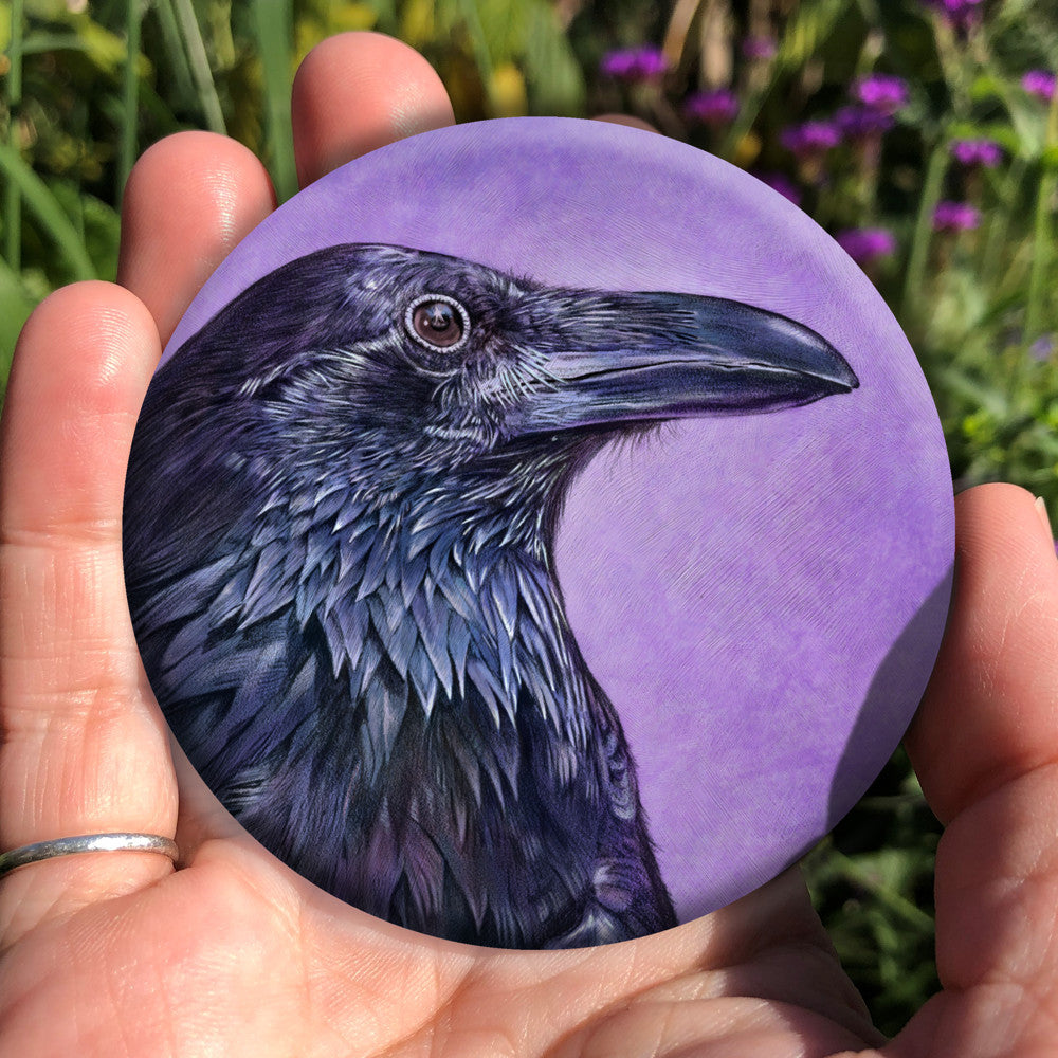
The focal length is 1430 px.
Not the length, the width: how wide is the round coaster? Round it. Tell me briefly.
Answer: Something like 9 centimeters.
